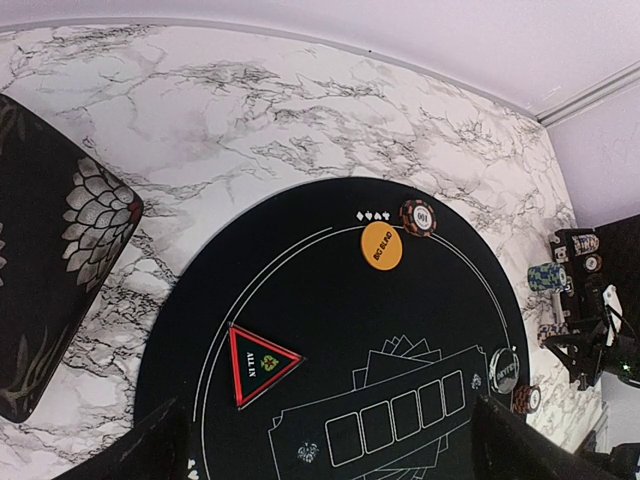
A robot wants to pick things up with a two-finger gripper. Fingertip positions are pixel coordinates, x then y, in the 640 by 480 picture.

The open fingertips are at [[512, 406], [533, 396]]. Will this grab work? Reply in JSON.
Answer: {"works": true}

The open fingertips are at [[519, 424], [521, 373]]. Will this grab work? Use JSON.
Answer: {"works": true}

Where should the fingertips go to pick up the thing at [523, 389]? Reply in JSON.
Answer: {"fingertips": [[520, 420], [526, 378]]}

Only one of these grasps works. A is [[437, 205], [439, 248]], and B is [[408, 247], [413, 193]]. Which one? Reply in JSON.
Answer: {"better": "B", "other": "misses"}

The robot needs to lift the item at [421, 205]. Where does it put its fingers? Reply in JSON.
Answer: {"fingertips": [[401, 192], [426, 246]]}

